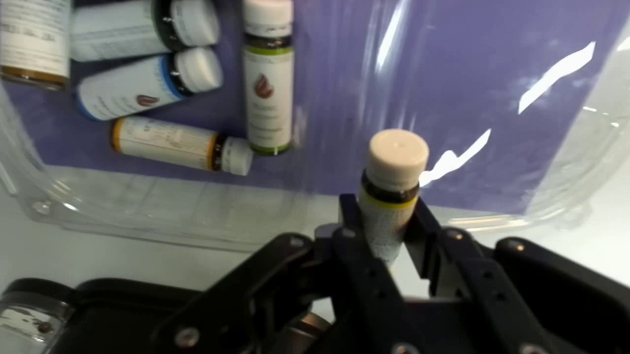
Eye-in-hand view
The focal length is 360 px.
<question>What's the camera's distance to the small bottle at (x=147, y=84) in centimeters? Number only.</question>
<answer>18</answer>
<question>how big is the small bottle at (x=147, y=84) lengthwise
Measure in centimeters. Number only.</question>
<answer>8</answer>
<question>gripper aperture needed for the small bottle at (x=147, y=84) in centimeters? Number only.</question>
<answer>2</answer>
